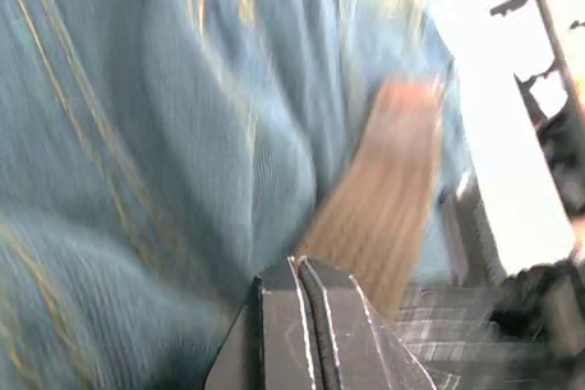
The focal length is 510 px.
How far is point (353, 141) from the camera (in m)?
0.18
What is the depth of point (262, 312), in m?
0.07
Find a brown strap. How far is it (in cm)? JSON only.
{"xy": [364, 232], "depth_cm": 12.7}
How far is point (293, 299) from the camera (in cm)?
7.3
